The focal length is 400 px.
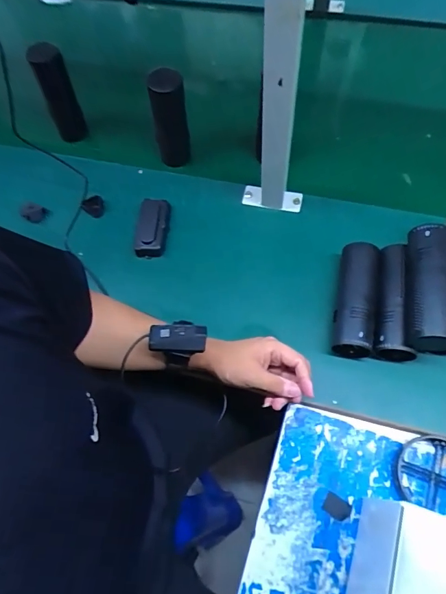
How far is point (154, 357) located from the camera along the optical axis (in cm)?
52.3

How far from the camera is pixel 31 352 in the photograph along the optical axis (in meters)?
0.306

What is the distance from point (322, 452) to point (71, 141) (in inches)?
28.30

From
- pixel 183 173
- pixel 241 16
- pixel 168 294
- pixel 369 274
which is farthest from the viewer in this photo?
pixel 241 16

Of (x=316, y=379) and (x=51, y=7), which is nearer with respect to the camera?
(x=316, y=379)

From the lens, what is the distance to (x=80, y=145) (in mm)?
796

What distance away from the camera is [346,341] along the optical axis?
53.3 centimetres

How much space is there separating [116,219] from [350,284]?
0.414 m

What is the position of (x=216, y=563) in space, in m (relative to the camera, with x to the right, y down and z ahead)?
(-0.017, 0.714, 1.083)

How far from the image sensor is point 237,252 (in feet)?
2.273

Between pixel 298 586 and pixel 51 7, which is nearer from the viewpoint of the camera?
pixel 298 586

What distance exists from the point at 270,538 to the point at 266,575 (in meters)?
0.040

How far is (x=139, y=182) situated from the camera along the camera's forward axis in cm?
73.5

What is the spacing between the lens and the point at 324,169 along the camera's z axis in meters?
0.815

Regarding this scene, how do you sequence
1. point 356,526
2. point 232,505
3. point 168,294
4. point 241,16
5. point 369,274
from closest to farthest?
point 356,526 → point 369,274 → point 168,294 → point 241,16 → point 232,505

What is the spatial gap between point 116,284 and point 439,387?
516 millimetres

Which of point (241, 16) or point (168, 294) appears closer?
point (168, 294)

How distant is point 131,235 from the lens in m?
0.711

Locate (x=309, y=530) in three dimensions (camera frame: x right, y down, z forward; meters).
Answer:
(0.110, 0.295, 0.511)

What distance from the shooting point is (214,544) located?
1.092m

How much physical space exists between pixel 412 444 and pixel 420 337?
6.13 inches

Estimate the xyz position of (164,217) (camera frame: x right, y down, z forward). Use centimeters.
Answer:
(-9.9, -13.4, 68.0)

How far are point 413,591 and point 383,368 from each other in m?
0.283
